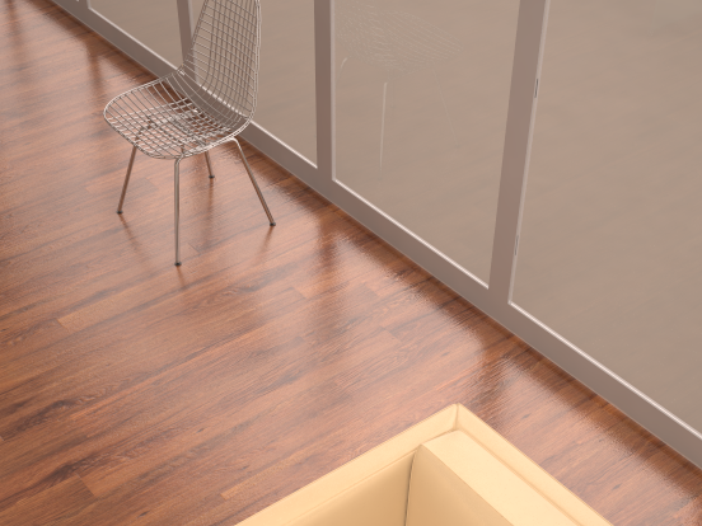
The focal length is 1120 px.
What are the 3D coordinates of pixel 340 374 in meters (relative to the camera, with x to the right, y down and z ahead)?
(-0.04, 0.38, 3.83)

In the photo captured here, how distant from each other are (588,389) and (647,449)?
320mm

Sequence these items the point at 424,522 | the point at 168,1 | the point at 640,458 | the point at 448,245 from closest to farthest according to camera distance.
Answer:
the point at 424,522 → the point at 640,458 → the point at 448,245 → the point at 168,1

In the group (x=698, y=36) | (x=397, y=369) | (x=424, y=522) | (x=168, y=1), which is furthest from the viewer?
(x=168, y=1)

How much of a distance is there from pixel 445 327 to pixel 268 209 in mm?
1018

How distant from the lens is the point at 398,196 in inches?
168

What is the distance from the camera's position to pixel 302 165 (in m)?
4.76

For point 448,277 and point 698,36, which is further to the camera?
point 448,277

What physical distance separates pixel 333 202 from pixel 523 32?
1449mm

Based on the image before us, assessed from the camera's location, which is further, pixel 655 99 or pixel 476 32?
pixel 476 32

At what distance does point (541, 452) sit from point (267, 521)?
149 cm

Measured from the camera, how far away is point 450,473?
91.9 inches

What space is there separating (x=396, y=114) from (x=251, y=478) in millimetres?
1447

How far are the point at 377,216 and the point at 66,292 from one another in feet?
4.00

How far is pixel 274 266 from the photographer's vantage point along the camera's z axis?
14.2 ft

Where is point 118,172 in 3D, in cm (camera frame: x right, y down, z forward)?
(-99, -38, 488)

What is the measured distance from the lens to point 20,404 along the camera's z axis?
12.2 ft

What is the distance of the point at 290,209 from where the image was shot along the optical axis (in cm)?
466

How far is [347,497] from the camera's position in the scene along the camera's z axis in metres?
2.34

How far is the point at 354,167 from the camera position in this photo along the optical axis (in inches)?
175

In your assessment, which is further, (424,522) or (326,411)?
(326,411)

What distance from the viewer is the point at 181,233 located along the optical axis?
4.51m

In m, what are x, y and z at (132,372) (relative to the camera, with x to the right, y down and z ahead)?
(-0.75, 0.38, 3.83)
